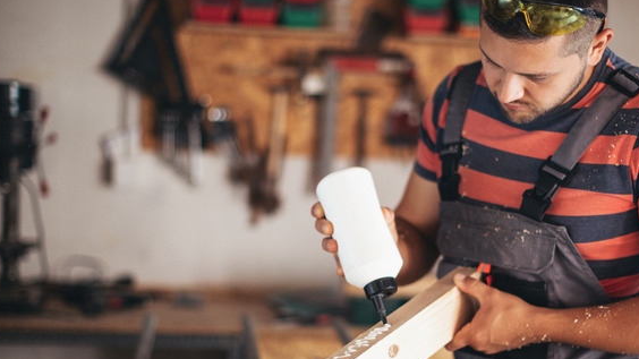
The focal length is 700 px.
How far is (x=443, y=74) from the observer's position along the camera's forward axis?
11.9ft

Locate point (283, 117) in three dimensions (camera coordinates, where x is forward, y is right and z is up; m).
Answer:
(3.64, -0.18, 0.32)

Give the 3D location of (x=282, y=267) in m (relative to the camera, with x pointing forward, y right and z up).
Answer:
(3.74, -0.20, -0.48)

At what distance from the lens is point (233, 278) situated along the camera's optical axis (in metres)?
3.72

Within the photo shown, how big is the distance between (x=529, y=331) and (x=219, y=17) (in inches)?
103

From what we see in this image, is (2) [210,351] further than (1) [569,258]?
Yes

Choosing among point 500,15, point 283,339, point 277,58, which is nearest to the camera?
point 500,15

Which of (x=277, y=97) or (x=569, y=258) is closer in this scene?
(x=569, y=258)

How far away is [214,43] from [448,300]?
2.64 meters

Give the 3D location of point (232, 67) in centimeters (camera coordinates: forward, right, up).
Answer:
(360, -44, 57)

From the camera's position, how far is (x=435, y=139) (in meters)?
1.55

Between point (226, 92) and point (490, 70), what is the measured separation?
2.48 metres

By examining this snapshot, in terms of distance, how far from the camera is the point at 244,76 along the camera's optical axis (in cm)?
363

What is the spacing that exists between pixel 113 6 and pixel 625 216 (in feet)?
9.79

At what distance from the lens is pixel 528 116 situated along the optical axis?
1320 millimetres

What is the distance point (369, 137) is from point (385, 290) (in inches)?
102

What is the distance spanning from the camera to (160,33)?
3.59 metres

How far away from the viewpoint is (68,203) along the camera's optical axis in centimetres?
364

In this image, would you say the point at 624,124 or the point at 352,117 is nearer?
the point at 624,124

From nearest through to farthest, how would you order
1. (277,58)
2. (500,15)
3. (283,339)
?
1. (500,15)
2. (283,339)
3. (277,58)

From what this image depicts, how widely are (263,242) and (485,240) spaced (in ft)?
8.02

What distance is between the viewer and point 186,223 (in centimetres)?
368

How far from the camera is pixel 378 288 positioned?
1.13m
